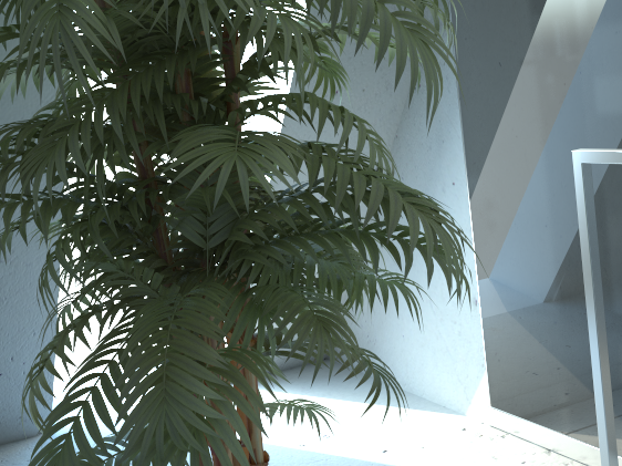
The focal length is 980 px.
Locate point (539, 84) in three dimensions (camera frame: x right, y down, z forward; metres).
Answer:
(0.60, -0.39, 2.57)

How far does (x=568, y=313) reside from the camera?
2.64 m

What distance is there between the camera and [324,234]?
4.62 feet

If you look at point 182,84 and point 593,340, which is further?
point 593,340

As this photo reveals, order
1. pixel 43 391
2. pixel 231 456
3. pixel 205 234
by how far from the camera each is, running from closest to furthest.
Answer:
pixel 205 234, pixel 231 456, pixel 43 391

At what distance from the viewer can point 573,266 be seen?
8.48 feet

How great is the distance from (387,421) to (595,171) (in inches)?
44.6

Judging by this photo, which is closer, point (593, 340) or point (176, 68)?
point (176, 68)

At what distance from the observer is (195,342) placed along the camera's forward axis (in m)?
1.25

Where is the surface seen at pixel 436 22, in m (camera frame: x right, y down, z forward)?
(0.21, -0.35, 1.64)

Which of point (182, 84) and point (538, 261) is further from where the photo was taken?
point (538, 261)

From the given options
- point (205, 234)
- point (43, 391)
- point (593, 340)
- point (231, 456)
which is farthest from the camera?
point (43, 391)

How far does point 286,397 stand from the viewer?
3.50 m

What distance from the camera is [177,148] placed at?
1.23 meters

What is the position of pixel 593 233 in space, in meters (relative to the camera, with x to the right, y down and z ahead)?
(0.66, 0.00, 2.34)

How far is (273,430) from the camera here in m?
3.20

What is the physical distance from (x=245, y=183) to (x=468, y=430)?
2.04 metres

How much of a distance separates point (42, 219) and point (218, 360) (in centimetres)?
33

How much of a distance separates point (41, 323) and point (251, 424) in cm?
157

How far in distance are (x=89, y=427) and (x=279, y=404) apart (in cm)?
59

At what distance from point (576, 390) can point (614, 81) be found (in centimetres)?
84

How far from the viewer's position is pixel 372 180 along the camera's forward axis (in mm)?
1316

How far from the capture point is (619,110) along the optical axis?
2.35m
